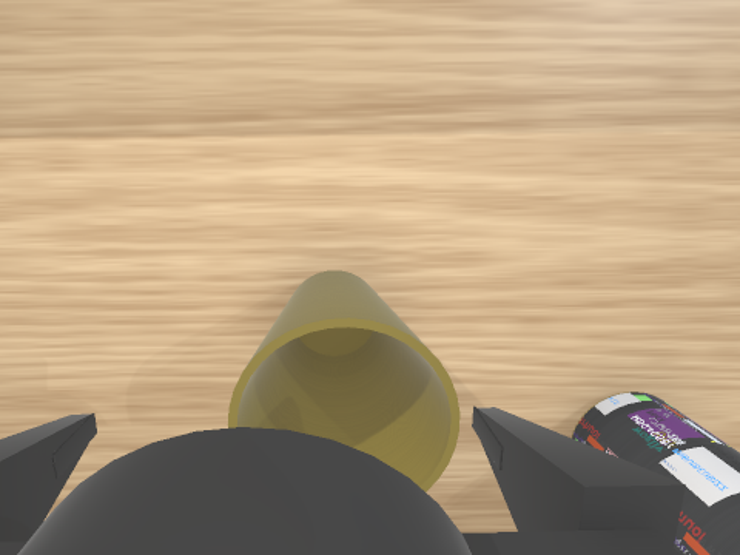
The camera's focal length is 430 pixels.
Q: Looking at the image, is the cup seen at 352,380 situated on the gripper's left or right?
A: Easy: right.
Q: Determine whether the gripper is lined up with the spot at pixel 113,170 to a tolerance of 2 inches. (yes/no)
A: No.
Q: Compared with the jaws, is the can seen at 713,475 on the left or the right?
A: Easy: right.
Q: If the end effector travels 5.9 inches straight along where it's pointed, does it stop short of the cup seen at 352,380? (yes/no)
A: No.
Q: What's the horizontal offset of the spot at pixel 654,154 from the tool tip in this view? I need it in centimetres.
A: 18.5 centimetres to the right, roughly.
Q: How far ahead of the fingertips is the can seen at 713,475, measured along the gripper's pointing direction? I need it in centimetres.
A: 6.2 centimetres from the fingertips.
